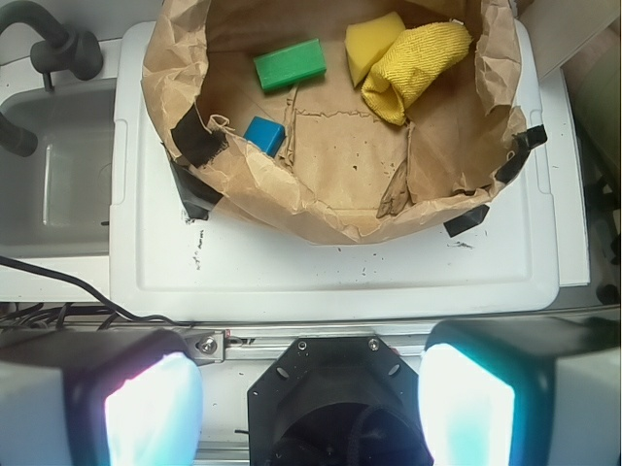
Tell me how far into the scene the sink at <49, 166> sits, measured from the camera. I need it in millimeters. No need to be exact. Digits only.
322
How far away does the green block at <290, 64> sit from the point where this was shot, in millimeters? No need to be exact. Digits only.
288
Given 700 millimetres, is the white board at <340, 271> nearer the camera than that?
yep
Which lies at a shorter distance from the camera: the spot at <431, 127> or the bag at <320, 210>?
bag at <320, 210>
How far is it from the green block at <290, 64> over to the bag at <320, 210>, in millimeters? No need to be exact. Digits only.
189
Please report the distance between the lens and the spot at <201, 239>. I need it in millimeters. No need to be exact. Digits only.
299
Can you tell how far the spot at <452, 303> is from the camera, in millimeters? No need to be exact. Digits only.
282
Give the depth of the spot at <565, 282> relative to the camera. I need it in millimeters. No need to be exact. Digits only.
284
